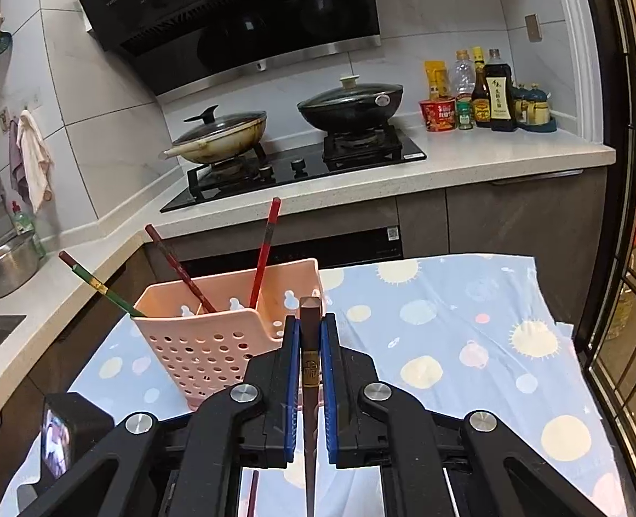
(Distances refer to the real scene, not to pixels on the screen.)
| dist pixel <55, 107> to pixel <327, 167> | 810 millimeters |
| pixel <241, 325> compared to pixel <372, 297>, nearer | pixel <241, 325> |
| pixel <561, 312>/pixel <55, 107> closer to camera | pixel <55, 107> |
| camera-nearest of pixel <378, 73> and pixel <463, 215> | pixel <463, 215> |
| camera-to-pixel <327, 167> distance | 885 millimeters |
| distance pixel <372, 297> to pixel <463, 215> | 418 millimeters |
